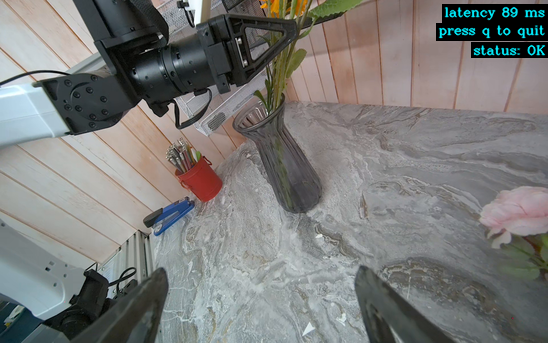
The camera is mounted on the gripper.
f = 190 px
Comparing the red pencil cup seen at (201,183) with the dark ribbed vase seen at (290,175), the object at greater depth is the red pencil cup.
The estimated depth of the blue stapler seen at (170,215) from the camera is 23.7in.
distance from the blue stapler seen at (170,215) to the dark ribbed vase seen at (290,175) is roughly 17.4in
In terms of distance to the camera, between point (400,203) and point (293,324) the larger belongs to point (400,203).
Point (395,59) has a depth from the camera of 17.2in.
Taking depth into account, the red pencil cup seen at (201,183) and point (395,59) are 22.6in apart.
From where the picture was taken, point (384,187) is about 14.0in away.
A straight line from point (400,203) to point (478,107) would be 10.2in long.
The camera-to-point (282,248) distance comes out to 14.7in.
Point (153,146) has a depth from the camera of 25.8in.
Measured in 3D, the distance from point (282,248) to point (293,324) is 4.5in.
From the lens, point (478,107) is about 14.8in away.
